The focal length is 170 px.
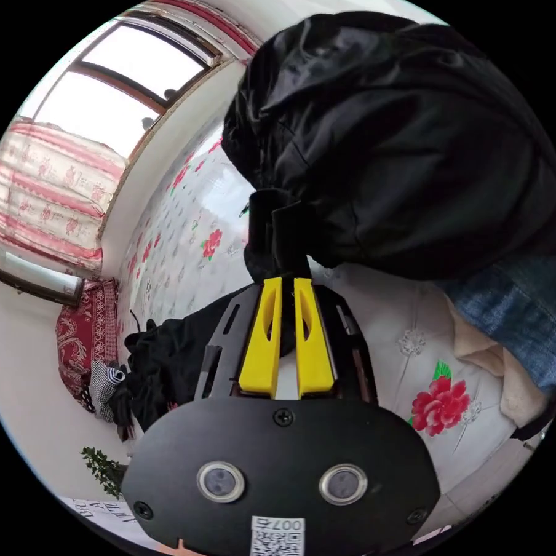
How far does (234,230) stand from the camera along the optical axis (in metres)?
0.52

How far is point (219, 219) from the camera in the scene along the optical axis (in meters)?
0.58

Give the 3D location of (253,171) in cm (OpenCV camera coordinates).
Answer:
(-5.2, -22.8, 32.9)

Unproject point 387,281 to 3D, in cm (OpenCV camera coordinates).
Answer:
(18.6, 0.5, 26.1)

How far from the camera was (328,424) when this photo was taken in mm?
40

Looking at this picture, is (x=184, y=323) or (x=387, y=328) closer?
(x=387, y=328)

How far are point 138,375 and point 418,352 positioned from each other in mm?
1040

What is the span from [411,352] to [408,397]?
0.07 meters

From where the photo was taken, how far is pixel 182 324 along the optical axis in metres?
0.49

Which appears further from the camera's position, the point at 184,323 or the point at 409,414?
the point at 184,323

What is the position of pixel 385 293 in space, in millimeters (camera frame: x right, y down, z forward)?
(180, 24, 258)

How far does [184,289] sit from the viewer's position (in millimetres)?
583

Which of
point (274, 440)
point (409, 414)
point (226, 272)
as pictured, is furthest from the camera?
point (226, 272)

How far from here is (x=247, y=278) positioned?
1.383 feet

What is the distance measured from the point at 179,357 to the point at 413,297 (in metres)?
0.64

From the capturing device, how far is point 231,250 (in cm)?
49.3

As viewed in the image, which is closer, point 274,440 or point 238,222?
point 274,440

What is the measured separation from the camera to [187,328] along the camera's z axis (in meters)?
0.48

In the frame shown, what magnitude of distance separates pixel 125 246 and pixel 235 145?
2157mm

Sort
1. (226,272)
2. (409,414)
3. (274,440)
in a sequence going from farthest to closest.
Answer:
1. (226,272)
2. (409,414)
3. (274,440)

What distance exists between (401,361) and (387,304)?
0.315 ft

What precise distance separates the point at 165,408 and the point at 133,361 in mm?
317

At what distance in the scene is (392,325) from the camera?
0.24 metres
